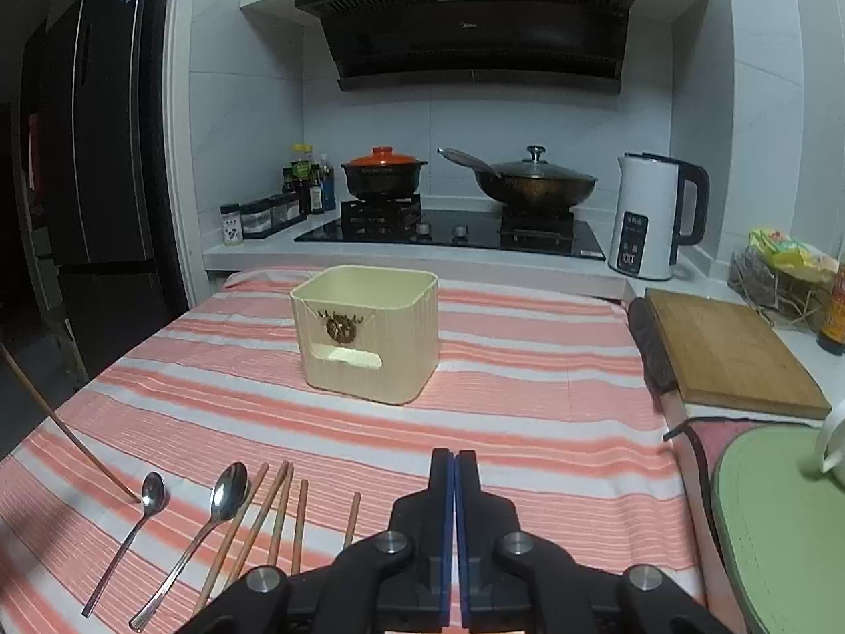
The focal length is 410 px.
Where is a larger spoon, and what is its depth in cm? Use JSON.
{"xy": [231, 494], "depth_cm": 32.8}
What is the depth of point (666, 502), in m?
0.330
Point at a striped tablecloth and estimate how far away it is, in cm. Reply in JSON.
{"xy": [524, 397], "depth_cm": 49.6}
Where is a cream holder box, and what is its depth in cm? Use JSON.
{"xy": [368, 337], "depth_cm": 45.1}
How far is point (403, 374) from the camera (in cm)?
47.2
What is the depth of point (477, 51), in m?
0.951
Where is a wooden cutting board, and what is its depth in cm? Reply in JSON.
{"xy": [731, 350], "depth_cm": 44.6}
